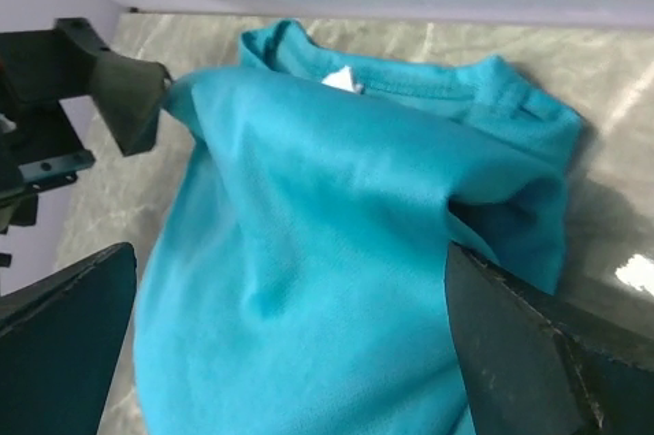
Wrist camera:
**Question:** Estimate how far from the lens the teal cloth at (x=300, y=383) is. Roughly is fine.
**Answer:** It's about 19 centimetres away.

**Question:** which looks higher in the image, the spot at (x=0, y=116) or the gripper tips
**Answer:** In the image, the spot at (x=0, y=116) appears higher than the gripper tips.

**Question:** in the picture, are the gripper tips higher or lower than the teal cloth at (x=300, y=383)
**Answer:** In the picture, the gripper tips appear higher than the teal cloth at (x=300, y=383).

